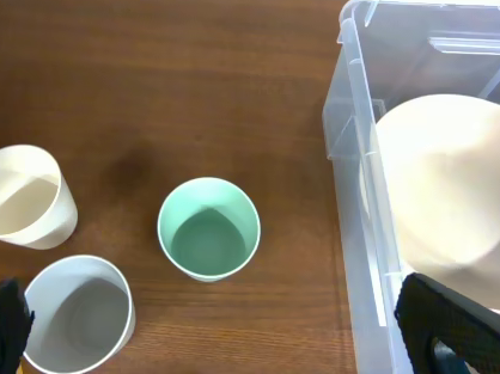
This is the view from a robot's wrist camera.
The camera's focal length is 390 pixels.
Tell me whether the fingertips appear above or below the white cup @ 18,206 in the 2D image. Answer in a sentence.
In the 2D image, the fingertips are below the white cup @ 18,206.
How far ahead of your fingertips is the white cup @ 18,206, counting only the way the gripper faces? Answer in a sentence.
The forward distance from the fingertips along the gripper's pointing direction to the white cup @ 18,206 is 21.8 cm.
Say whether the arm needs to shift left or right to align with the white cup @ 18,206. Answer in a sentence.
Relative to my fingers, the white cup @ 18,206 is on my left.
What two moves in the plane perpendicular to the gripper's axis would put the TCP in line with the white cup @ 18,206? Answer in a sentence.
In the gripper's frame, pointing the fingers straight at the white cup @ 18,206 calls for a shift of 17.5 cm to the left and 11.5 cm down.
